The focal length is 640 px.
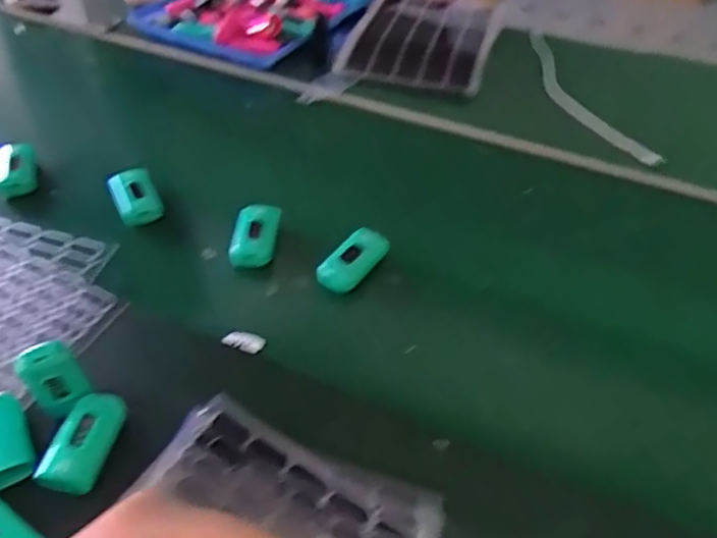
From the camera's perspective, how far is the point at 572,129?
31.99 inches

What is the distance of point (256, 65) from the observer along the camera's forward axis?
853 millimetres

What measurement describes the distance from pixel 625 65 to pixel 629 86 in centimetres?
2.8

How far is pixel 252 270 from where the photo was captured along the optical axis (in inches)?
23.56

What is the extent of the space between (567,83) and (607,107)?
0.208 ft

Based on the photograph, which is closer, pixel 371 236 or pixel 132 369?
pixel 132 369

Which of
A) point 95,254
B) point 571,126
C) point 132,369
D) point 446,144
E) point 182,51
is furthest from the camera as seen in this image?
point 182,51

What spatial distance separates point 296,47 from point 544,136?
1.126 ft

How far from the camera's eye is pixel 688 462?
24.75 inches

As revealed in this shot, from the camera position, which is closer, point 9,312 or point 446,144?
point 9,312

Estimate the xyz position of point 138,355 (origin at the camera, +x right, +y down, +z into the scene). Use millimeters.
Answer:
(-182, 71, 527)

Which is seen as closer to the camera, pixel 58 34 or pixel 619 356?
pixel 619 356

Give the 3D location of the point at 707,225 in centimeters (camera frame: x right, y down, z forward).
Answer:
(34.3, -4.3, 62.7)

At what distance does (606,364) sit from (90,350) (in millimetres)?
485

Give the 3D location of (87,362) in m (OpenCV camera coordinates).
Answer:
(-0.216, 0.074, 0.508)

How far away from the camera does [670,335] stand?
2.080 ft

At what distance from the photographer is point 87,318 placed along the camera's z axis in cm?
53.2

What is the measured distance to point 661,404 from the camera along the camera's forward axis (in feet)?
2.09

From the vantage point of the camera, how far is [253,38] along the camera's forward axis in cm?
86.7

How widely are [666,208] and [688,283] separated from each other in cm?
8.1

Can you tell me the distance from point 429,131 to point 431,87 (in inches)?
3.69

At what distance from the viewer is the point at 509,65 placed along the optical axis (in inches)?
32.40

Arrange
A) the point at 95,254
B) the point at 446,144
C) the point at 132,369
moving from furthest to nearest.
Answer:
the point at 446,144
the point at 95,254
the point at 132,369
